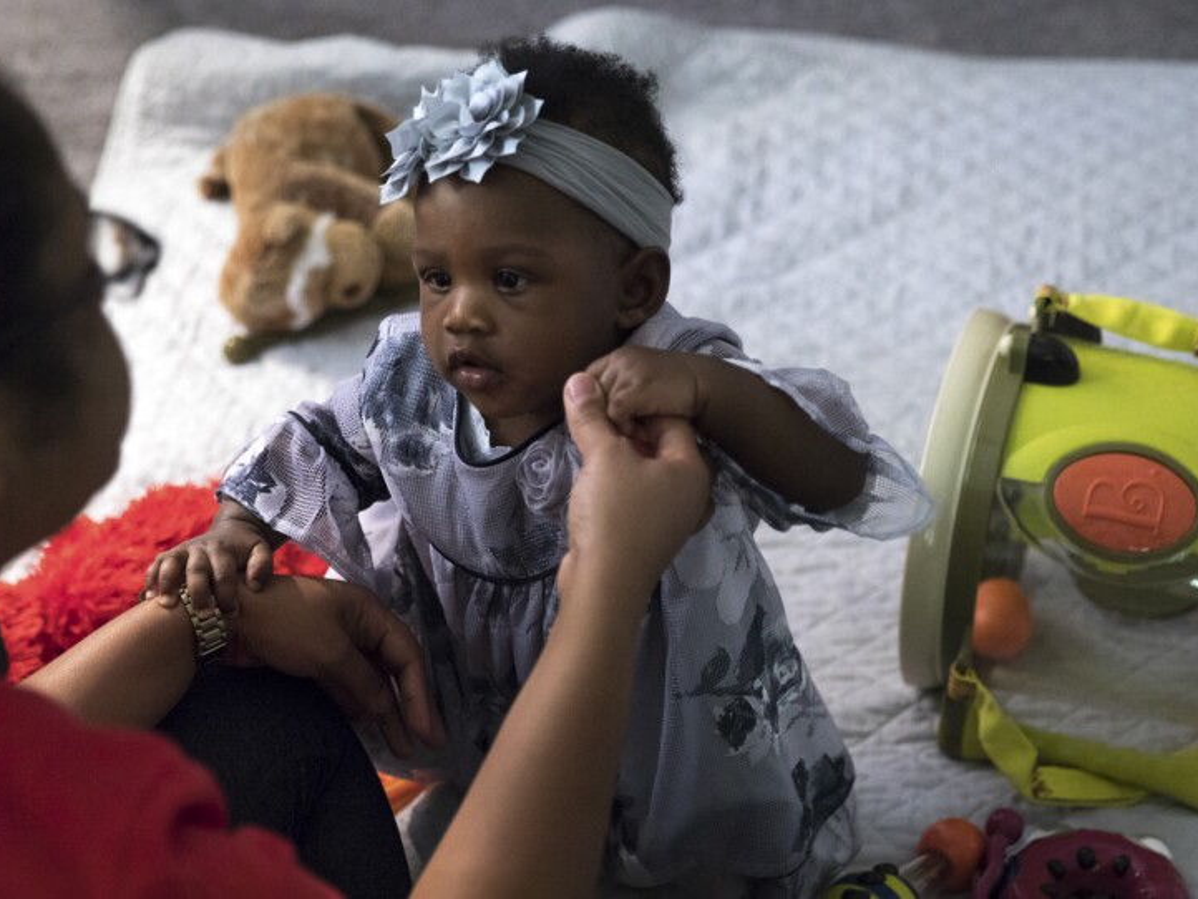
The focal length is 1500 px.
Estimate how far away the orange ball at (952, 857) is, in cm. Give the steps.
Edge pixels: (950, 816), (950, 893)
Physical size: about 5.5 cm
Size in the image = 893 - 816 = 77 px
Distance = focal length * physical size / size in the image = 1500 * 5.5 / 77 = 107.1 cm
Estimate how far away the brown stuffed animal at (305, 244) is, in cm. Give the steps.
Edge pixels: (299, 94), (299, 333)
Physical size: about 26.9 cm
Size in the image = 333 - 94 = 239 px
Distance = focal length * physical size / size in the image = 1500 * 26.9 / 239 = 168.8 cm
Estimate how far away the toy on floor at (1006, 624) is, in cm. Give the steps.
Edge pixels: (1002, 577), (1002, 661)
Physical size: about 6.5 cm
Size in the image = 661 - 577 = 84 px
Distance = focal length * physical size / size in the image = 1500 * 6.5 / 84 = 116.1 cm
